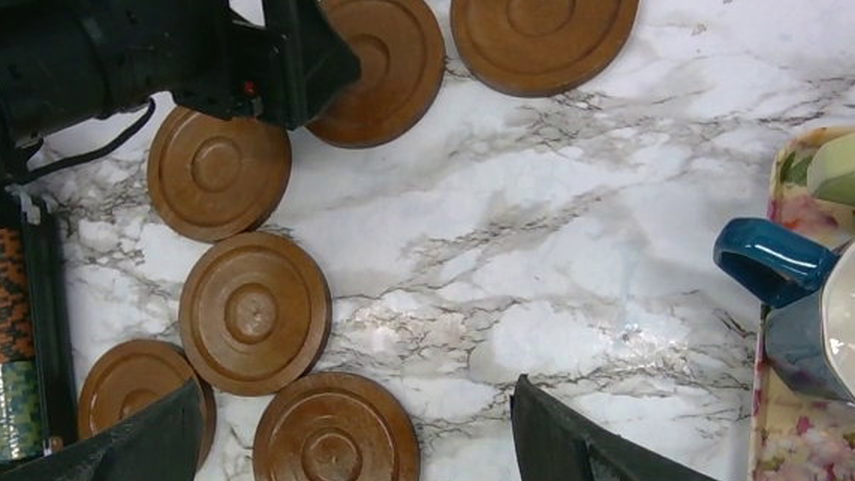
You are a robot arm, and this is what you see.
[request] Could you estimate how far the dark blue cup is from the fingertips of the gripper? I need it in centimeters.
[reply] 18.5 cm
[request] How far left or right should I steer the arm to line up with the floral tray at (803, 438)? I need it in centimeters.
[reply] 22.6 cm to the right
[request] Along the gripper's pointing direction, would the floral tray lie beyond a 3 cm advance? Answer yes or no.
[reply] yes
